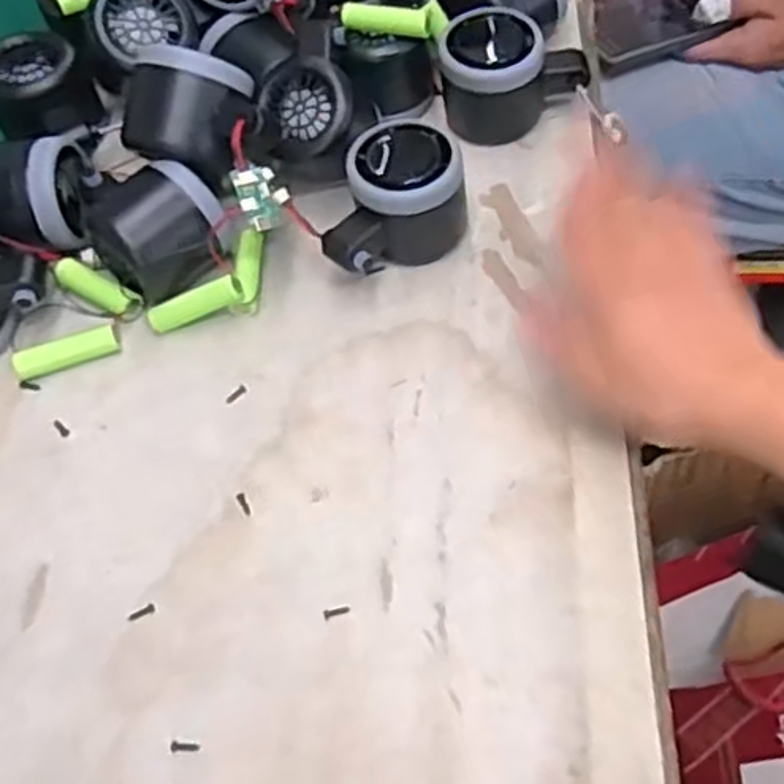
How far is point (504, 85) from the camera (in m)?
0.50
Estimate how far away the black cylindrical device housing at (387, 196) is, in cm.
47.6
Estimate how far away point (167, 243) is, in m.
0.44
